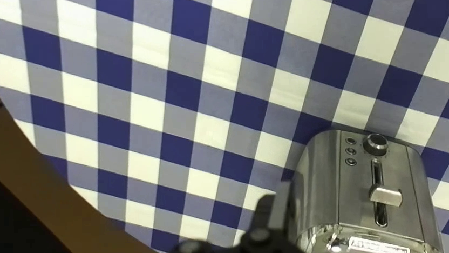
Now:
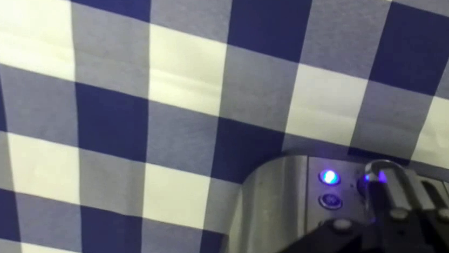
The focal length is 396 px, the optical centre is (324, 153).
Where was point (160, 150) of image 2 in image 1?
[269, 125]
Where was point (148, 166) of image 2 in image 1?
[261, 133]
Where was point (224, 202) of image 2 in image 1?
[296, 153]
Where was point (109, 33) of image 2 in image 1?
[255, 70]
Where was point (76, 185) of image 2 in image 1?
[224, 140]
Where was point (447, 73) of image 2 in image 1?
[414, 97]
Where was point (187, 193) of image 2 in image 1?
[279, 148]
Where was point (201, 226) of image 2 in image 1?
[283, 165]
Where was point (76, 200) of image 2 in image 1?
[223, 147]
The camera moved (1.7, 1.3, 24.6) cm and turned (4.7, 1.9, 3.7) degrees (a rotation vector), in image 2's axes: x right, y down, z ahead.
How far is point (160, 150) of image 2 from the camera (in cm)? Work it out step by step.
Match in image 1: (269, 125)
Lens distortion: small
Without the rotation = (269, 125) rotated by (-4.7, -1.9, -3.7) degrees = (255, 161)
Disparity in x = 255 - 160 = 95 px
Pixels from centre = 255 - 324 = -69 px
Depth = (focal length · move right - pixels from centre · move ahead) / disparity = (396 · 1.7 - (-69) · 24.6) / 95 = (673.2 - (-1697.4)) / 95 = 2370.6 / 95 = 25.0 cm
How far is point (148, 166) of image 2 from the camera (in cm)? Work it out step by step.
Match in image 1: (261, 133)
Lens distortion: small
Without the rotation = (261, 133) rotated by (-4.7, -1.9, -3.7) degrees = (247, 170)
Disparity in x = 247 - 148 = 99 px
Pixels from centre = 247 - 324 = -77 px
Depth = (focal length · move right - pixels from centre · move ahead) / disparity = (396 · 1.7 - (-77) · 24.6) / 99 = (673.2 - (-1894.2)) / 99 = 2567.4 / 99 = 25.9 cm
